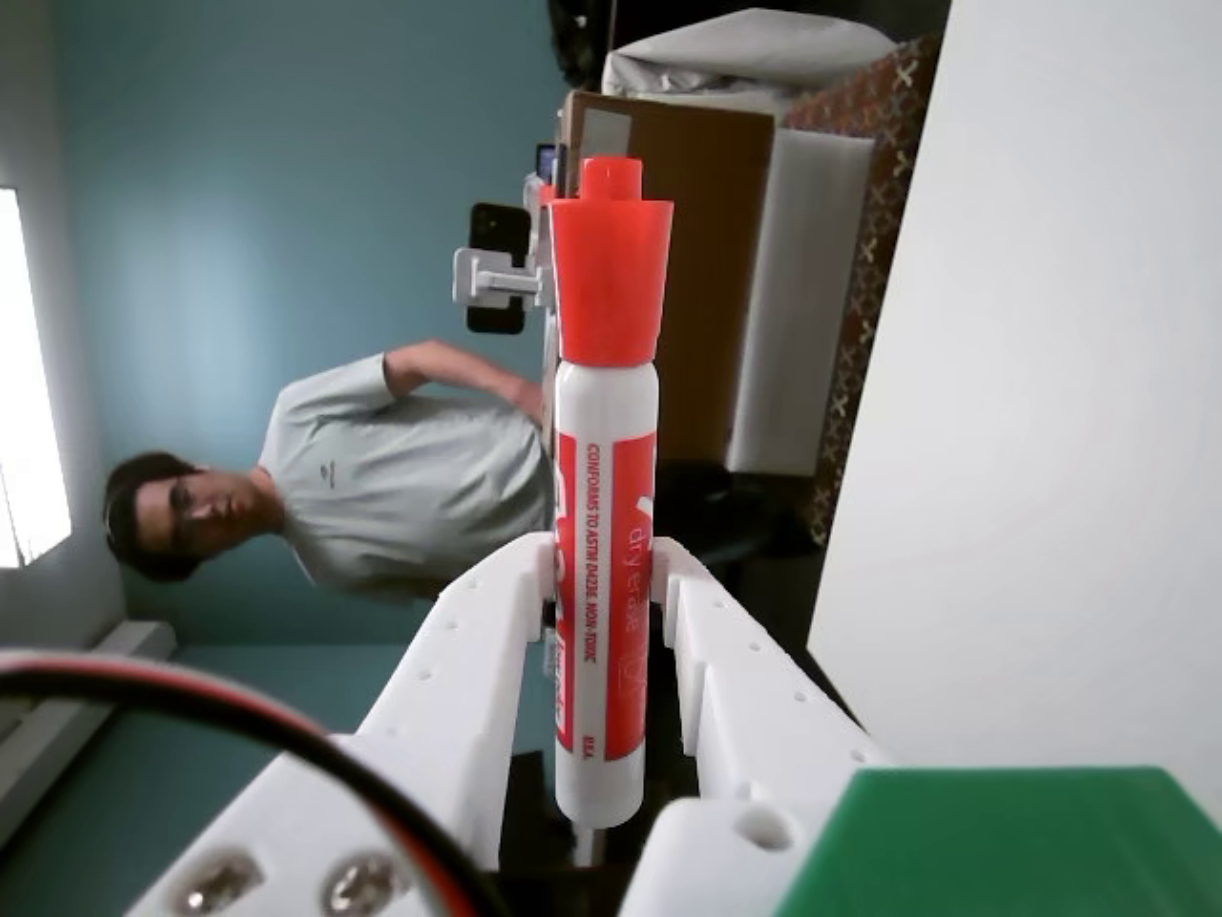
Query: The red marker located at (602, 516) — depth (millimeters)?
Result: About 138 mm from the camera.
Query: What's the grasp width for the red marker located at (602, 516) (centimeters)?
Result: 2.1 cm
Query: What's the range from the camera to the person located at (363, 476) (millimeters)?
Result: About 1246 mm from the camera.
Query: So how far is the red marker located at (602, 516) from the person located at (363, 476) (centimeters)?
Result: Best guess: 119.9 cm.
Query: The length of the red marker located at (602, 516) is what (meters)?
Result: Somewhere around 0.151 m.
